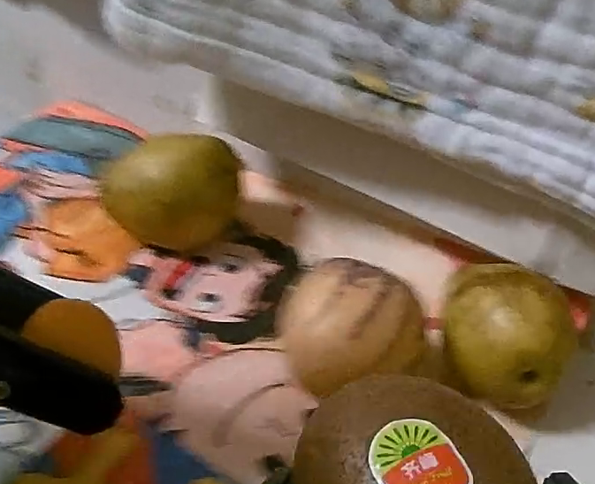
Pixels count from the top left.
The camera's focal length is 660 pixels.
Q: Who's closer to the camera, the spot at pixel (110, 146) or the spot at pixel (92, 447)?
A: the spot at pixel (92, 447)
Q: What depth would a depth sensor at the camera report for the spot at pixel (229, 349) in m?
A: ~0.267 m
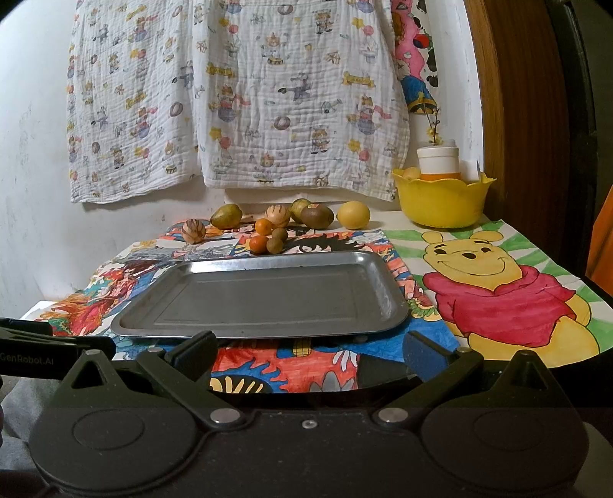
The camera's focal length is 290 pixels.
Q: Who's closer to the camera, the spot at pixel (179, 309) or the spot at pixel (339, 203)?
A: the spot at pixel (179, 309)
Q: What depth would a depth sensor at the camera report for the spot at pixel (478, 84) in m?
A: ~0.463 m
